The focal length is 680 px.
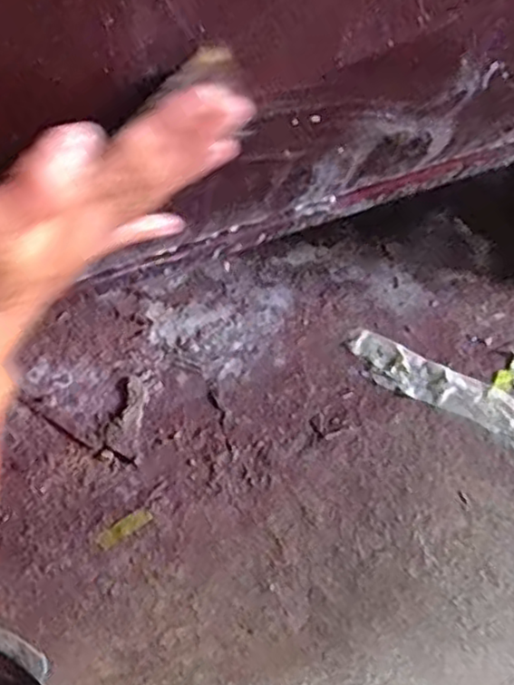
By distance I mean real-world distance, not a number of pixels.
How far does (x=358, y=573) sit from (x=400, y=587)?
4.2cm

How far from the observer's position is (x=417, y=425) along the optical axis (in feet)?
2.486

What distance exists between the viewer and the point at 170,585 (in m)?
0.679

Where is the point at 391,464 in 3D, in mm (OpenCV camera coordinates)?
(145, 133, 735)

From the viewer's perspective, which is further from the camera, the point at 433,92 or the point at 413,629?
the point at 413,629

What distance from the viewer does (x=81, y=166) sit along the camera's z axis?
1.020 feet

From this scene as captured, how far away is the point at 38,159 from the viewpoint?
0.982 ft

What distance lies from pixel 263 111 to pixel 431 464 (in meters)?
0.485

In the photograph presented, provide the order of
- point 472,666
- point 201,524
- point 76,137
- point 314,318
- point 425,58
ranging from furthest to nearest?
point 314,318 > point 201,524 > point 472,666 > point 425,58 > point 76,137

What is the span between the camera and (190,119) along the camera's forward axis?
328mm

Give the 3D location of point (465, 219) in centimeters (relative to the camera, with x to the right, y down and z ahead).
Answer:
(26.0, -15.4, 87.0)

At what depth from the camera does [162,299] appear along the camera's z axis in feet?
2.804

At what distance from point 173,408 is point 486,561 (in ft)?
1.216

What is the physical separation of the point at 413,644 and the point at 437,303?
39.6cm

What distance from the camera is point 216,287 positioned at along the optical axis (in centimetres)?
86.0

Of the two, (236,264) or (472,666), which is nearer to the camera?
(472,666)

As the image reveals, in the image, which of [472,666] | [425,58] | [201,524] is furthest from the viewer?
[201,524]

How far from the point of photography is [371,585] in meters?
0.668

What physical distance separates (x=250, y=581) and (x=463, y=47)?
1.695 feet

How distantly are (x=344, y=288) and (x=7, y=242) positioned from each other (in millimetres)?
592

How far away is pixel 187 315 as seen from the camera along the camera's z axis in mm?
842

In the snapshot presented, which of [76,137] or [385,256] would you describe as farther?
[385,256]

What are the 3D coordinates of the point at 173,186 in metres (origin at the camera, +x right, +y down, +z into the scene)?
(-0.045, -0.084, 0.368)
